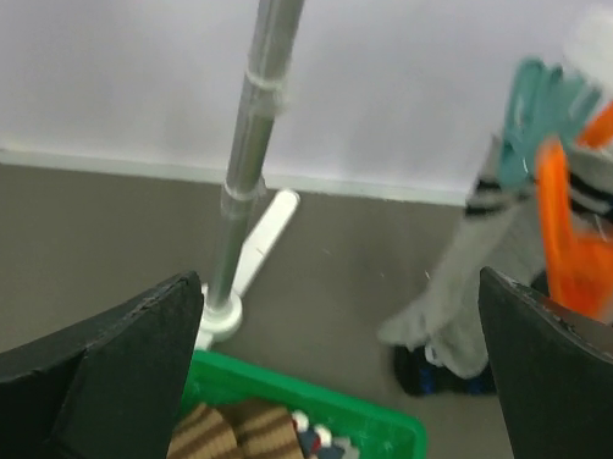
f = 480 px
Input: The spot at pixel (77, 40) — depth? Use millimeters. Leave out the unit.
Output: 507
Input: The grey dark-banded sock at (475, 255) — depth? Use millimeters. Leave out the unit.
Output: 312
Input: The spot at pixel (318, 343) — depth? Use millimeters. Leave out the unit.
Output: 546
